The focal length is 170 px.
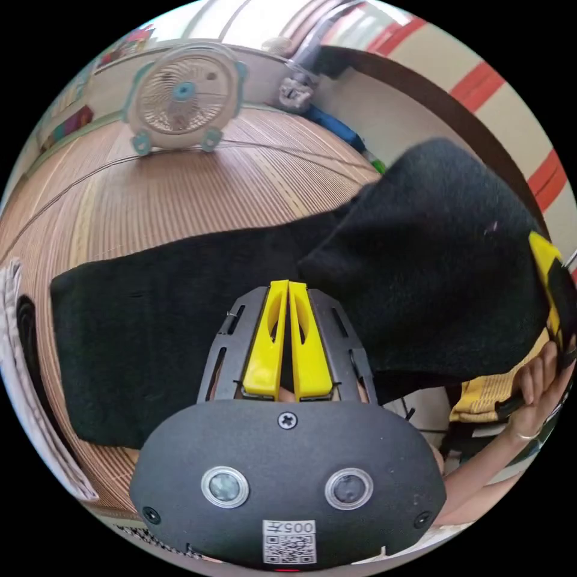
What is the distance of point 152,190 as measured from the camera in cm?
22.6

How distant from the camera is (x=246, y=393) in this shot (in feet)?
0.206

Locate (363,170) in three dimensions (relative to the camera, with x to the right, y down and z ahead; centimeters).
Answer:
(40.0, -67.8, 74.6)

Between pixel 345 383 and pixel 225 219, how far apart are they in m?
0.295

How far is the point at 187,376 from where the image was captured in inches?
6.06

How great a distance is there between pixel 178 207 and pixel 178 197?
30mm

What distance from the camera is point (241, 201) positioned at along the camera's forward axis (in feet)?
0.971

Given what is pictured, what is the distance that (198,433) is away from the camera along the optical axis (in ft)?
0.128

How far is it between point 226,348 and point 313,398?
4.5 cm

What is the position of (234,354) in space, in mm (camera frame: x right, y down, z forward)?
(-26, 28, 72)

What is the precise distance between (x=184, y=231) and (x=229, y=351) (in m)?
0.241

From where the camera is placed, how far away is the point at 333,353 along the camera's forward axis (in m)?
0.075

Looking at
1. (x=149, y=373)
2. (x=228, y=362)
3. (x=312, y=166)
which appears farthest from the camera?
(x=312, y=166)

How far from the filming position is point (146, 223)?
0.202 m

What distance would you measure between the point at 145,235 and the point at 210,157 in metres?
0.286

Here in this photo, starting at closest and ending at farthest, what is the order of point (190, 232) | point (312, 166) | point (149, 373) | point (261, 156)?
point (149, 373)
point (190, 232)
point (261, 156)
point (312, 166)

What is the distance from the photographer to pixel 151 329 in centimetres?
15.8

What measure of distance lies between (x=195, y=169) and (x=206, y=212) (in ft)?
0.515

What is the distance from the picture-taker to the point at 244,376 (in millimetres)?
66

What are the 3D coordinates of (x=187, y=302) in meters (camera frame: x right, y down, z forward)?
(-0.128, 0.012, 0.188)

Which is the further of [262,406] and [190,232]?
[190,232]
